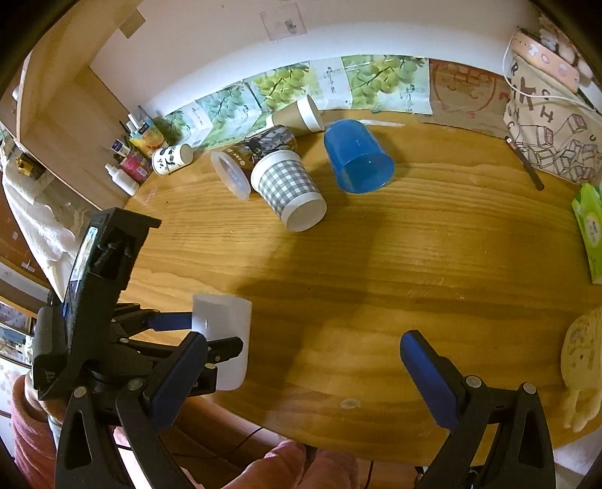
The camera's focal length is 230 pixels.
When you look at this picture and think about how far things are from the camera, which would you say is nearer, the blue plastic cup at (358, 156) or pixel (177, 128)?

The blue plastic cup at (358, 156)

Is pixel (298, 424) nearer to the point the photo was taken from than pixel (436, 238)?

Yep

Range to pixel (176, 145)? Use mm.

550 millimetres

